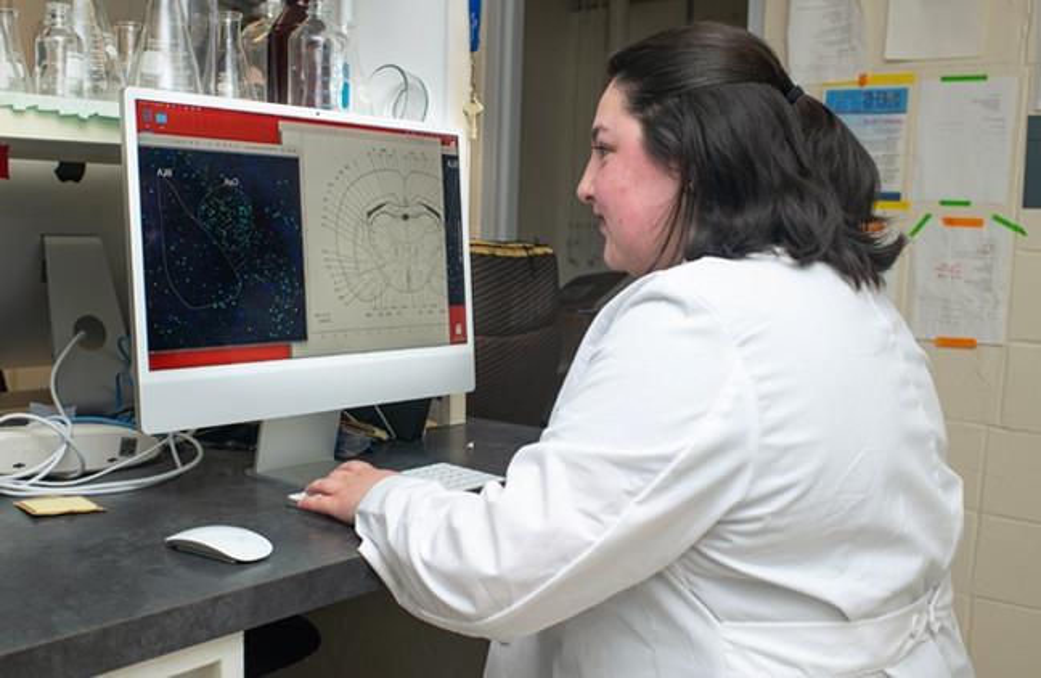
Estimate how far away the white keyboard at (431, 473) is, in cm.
131.1
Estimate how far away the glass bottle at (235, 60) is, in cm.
141.4
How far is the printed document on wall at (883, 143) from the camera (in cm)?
226.4
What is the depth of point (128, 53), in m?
1.38
